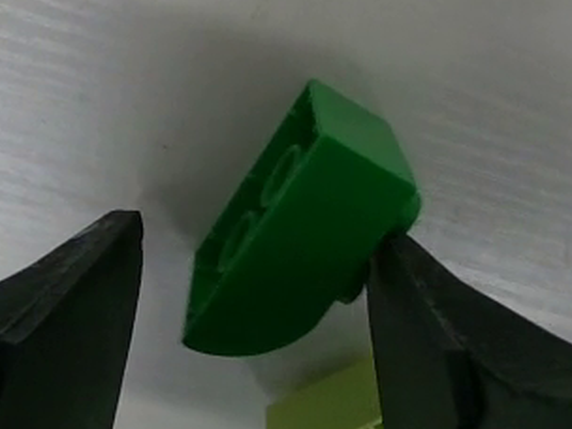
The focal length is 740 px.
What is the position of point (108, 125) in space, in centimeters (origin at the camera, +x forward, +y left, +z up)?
(14.9, 3.6, 1.8)

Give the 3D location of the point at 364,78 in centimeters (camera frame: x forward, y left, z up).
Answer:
(14.6, -1.6, 2.7)

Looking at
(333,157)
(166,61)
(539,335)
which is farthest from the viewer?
(166,61)

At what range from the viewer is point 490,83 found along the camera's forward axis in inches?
5.80

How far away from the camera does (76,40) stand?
0.462 ft

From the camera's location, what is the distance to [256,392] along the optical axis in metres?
0.179

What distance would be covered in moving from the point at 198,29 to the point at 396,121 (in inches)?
1.73

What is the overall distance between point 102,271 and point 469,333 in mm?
61

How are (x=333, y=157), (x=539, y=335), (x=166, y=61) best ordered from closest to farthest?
1. (x=539, y=335)
2. (x=333, y=157)
3. (x=166, y=61)

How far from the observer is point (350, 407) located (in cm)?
16.2

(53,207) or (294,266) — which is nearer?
(294,266)

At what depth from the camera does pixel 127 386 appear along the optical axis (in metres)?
0.178

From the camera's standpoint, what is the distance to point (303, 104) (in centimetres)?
14.1

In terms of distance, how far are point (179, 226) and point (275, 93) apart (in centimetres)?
3.6

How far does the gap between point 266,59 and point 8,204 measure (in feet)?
0.206

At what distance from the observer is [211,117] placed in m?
0.149

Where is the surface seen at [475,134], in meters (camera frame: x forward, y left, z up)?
(0.152, -0.039, 0.017)

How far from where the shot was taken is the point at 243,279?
13.4cm

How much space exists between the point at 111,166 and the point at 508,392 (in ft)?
0.349

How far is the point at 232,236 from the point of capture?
0.479 feet

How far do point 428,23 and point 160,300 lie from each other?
0.083 meters

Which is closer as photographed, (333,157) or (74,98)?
(333,157)

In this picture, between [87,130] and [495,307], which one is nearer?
[495,307]
